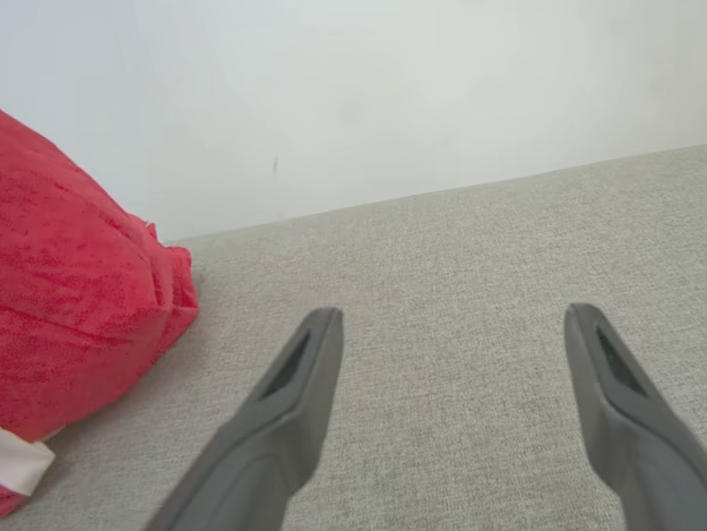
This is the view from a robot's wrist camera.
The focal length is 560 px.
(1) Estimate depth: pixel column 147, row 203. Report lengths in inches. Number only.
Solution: 25.0
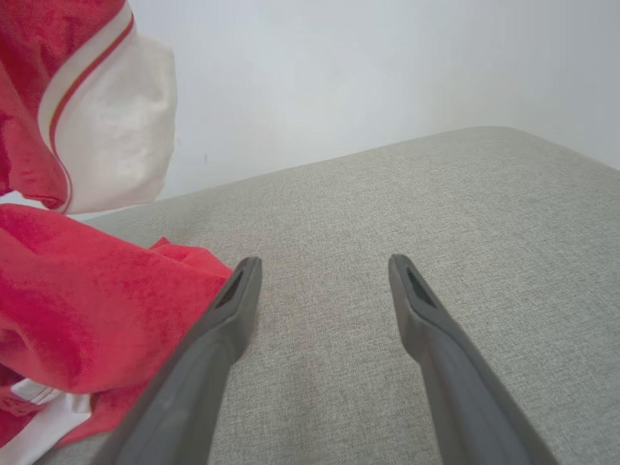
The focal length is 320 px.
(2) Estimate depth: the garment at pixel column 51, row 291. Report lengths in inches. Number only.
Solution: 6.1
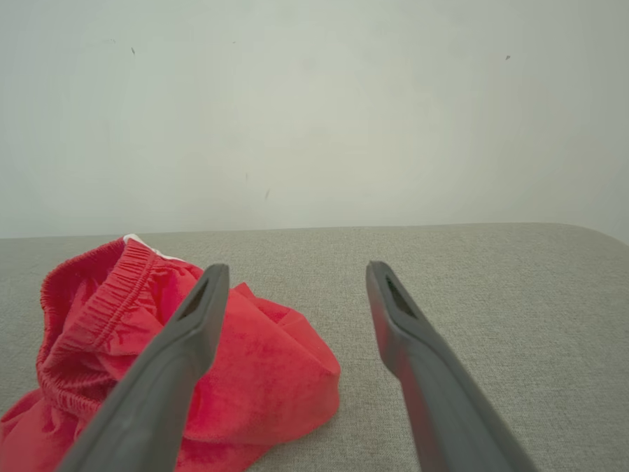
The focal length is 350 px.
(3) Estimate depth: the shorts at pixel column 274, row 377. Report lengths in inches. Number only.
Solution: 6.7
